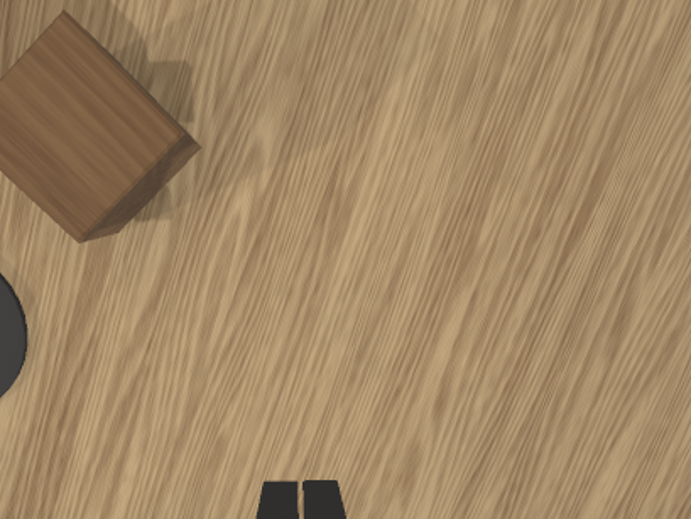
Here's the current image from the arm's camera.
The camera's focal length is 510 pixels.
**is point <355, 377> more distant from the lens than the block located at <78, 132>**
Yes.

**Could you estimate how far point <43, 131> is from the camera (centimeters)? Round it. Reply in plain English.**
Point <43, 131> is at a depth of 18 cm.

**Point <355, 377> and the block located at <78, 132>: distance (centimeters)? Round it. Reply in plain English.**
Point <355, 377> and the block located at <78, 132> are 18 cm apart.

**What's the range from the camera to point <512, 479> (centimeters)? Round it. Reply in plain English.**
The distance between the lens and point <512, 479> is 29 cm.

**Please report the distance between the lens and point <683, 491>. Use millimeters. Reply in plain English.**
Seen from the camera, point <683, 491> lies at a depth of 312 mm.

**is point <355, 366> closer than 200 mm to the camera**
No.

